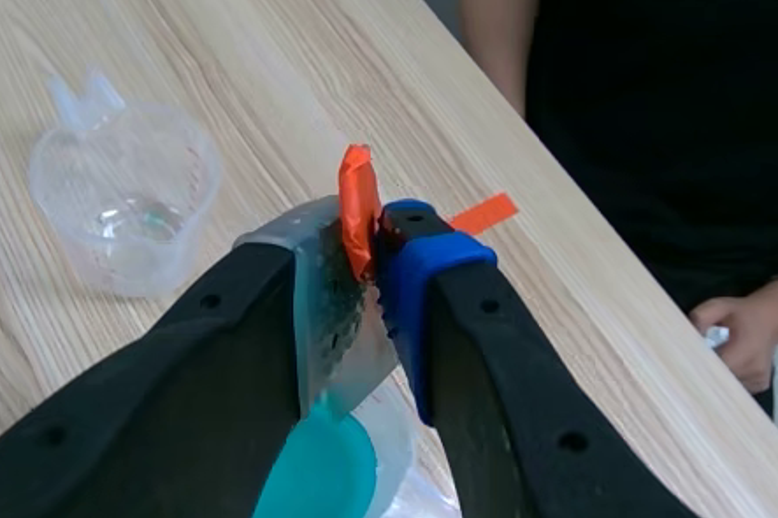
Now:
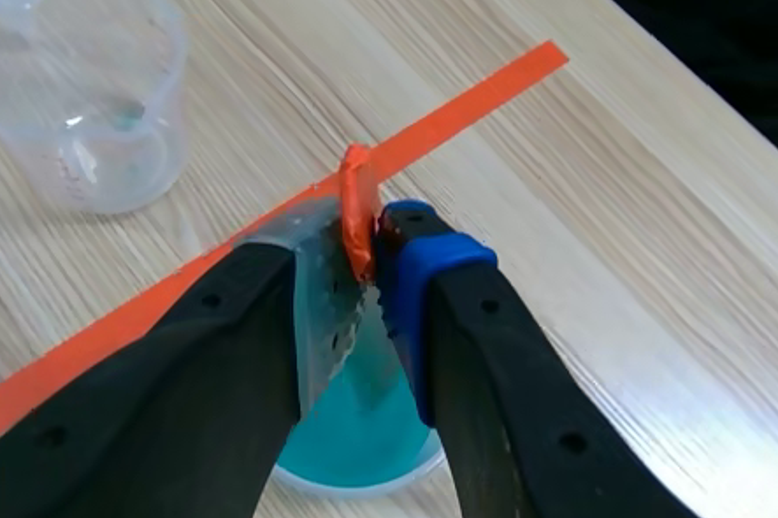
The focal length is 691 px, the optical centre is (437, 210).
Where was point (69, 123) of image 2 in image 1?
[104, 215]
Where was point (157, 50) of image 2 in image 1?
[189, 170]
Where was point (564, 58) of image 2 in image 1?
[514, 210]
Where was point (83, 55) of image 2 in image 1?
[126, 163]
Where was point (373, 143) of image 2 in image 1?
hidden
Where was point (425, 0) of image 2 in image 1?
[408, 146]
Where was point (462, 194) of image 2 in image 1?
hidden
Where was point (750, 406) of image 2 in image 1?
out of view
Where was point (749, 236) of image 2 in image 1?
[644, 377]
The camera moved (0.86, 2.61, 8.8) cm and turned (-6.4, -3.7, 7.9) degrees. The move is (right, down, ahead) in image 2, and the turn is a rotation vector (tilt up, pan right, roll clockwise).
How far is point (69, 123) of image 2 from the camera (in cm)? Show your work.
Same point in image 1: (104, 215)
Lens distortion: small
Corrected for the turn = (104, 215) rotated by (6.4, 3.7, -7.9) degrees = (155, 180)
Shift in x = 155 - 69 = 86 px
Pixels from centre = 155 - 437 = -282 px
Depth = (focal length * move right - pixels from centre * move ahead) / shift = (691 * 0.86 - (-282) * 8.8) / 86 = (594.26 - (-2481.6)) / 86 = 3075.86 / 86 = 35.8 cm
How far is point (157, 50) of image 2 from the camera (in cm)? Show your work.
Same point in image 1: (189, 170)
Lens distortion: small
Corrected for the turn = (189, 170) rotated by (6.4, 3.7, -7.9) degrees = (228, 125)
Shift in y = 125 - 50 = 75 px
Pixels from centre = 125 - 210 = -85 px
Depth = (focal length * move down - pixels from centre * move ahead) / shift = (691 * 2.61 - (-85) * 8.8) / 75 = (1803.51 - (-748)) / 75 = 2551.51 / 75 = 34.0 cm
